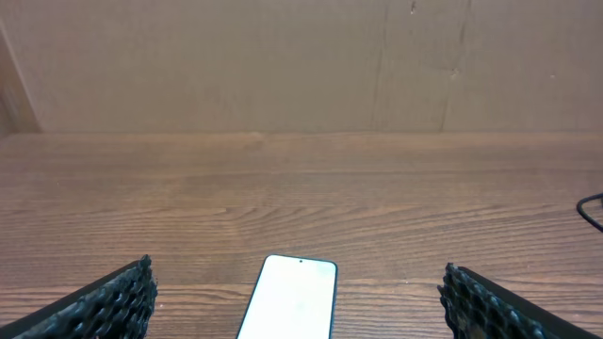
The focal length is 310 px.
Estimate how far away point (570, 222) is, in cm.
37.9
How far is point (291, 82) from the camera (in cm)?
58.0
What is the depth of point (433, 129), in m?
0.632
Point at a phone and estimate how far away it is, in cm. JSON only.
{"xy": [289, 312], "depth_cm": 26.3}
